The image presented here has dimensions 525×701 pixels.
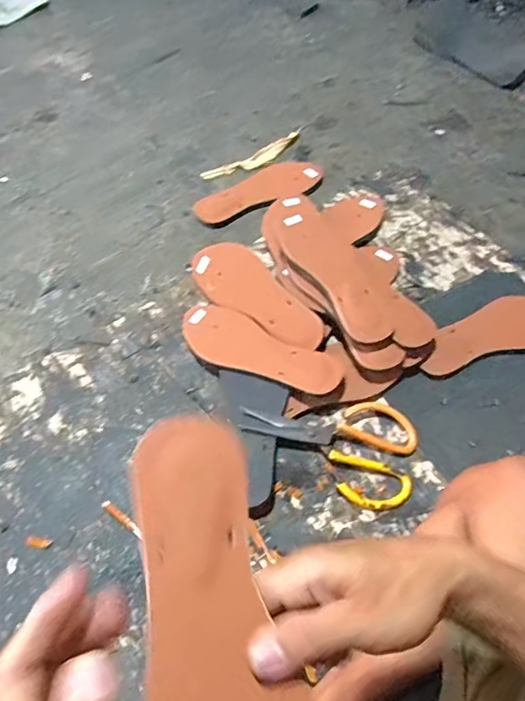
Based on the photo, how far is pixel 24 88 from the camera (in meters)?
1.07

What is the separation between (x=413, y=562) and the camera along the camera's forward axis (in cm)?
29.4

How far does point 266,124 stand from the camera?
3.281 ft

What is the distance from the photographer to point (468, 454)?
2.150ft

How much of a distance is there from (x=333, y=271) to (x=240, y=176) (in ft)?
1.09

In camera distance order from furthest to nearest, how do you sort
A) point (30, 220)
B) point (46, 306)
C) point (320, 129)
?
point (320, 129) → point (30, 220) → point (46, 306)

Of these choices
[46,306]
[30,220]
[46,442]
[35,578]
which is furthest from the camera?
[30,220]

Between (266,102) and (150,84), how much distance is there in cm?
24.4

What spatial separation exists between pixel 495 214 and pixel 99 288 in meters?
0.67

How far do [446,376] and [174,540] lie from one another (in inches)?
20.06

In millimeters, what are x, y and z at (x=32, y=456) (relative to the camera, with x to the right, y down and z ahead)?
(-289, 133, 649)

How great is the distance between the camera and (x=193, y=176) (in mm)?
935

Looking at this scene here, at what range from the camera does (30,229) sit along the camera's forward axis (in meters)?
0.85

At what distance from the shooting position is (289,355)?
2.280ft

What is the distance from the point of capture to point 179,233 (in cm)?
86.0

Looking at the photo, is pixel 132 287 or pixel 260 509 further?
pixel 132 287

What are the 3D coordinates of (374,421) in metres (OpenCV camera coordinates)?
(0.146, 0.093, 0.673)

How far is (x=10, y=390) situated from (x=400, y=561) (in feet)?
1.91

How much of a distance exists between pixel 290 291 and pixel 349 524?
1.041 feet

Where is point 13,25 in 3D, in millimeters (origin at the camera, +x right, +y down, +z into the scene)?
(-577, -753, 1199)

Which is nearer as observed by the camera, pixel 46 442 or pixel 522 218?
pixel 46 442

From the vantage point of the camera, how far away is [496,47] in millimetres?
1029

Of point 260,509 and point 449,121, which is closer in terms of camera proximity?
point 260,509
